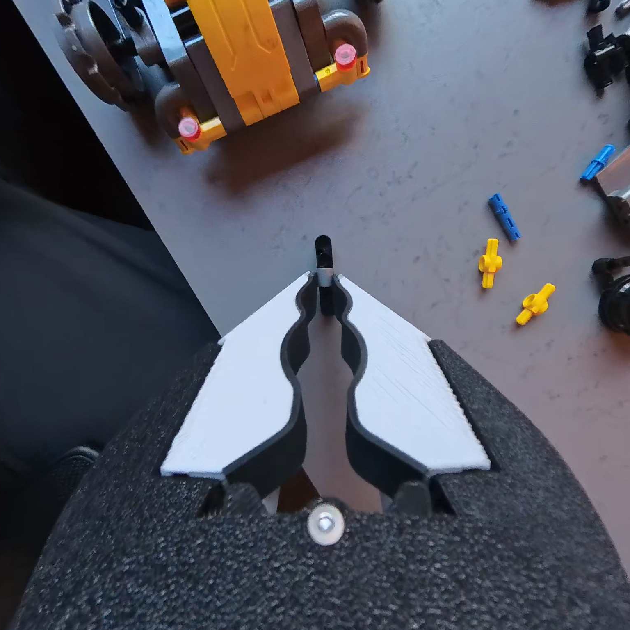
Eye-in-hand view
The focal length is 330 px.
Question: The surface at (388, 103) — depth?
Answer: 15 centimetres

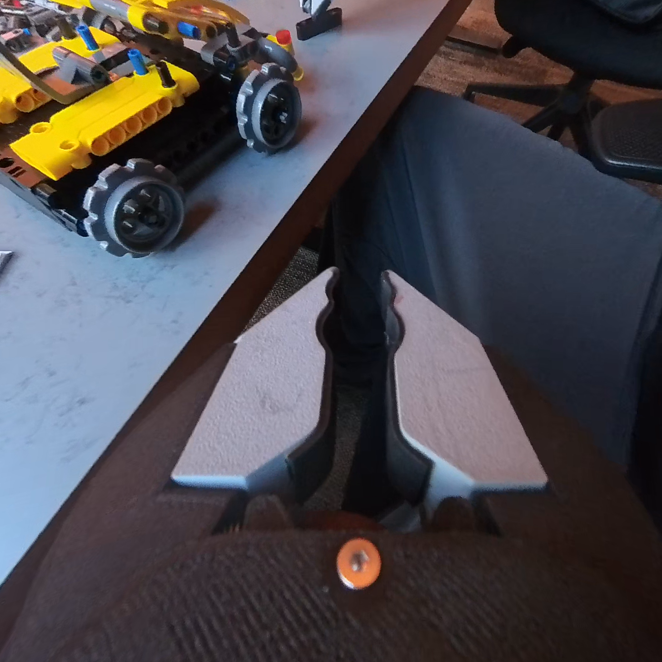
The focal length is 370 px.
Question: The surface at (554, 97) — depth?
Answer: 98 centimetres

